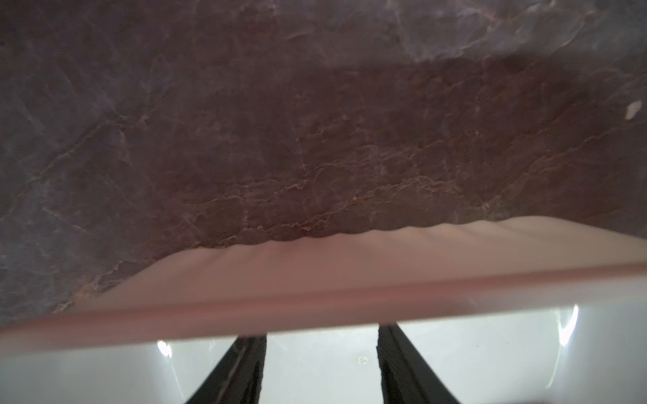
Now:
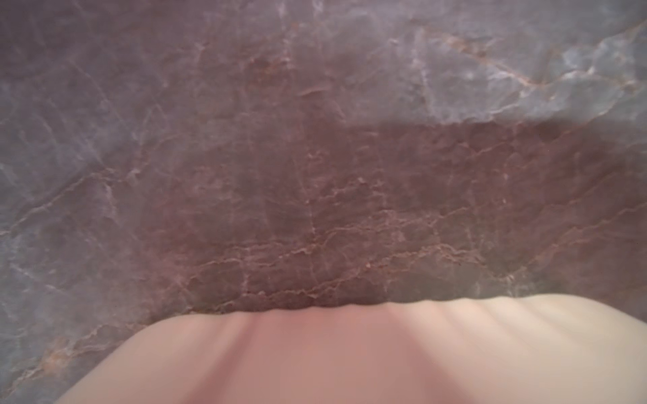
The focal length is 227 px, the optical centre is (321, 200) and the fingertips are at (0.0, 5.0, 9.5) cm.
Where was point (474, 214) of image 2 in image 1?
[450, 146]
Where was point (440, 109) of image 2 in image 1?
[413, 47]
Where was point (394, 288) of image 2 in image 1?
[379, 219]
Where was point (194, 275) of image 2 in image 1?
[200, 212]
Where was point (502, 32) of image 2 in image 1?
out of view
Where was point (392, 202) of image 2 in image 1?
[373, 138]
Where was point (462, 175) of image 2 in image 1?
[437, 109]
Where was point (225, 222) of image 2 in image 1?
[225, 161]
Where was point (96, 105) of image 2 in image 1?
[108, 57]
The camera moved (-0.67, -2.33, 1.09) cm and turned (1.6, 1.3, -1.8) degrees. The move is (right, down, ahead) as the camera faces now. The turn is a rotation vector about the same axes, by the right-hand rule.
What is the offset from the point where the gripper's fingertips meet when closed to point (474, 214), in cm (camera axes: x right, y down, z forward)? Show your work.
Match in image 1: (450, 146)
Lens distortion: small, but non-square pixels can throw off triangulation
Estimated depth ≈ 9.2 cm
Right of the camera = (x - centre x) * depth / focal length = (474 - 321) * 9.2 / 227 = 6.2 cm
Down from the camera = (y - centre y) * depth / focal length = (214 - 200) * 9.2 / 227 = 0.6 cm
Offset = (right, down, depth) - fingertips = (6.2, 0.6, 9.2) - (0.0, 5.0, 9.5) = (6.2, -4.4, -0.3) cm
Between the fingers? no
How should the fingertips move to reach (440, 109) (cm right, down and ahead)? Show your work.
Match in image 1: (413, 47)
Lens distortion: small, but non-square pixels can throw off triangulation
Estimated depth ≈ 8.4 cm
Right of the camera ≈ 4.4 cm
Down from the camera ≈ -3.2 cm
Offset = (right, down, depth) - fingertips = (4.4, -3.2, 8.4) - (0.0, 5.0, 9.5) = (4.4, -8.2, -1.1) cm
Between the fingers? no
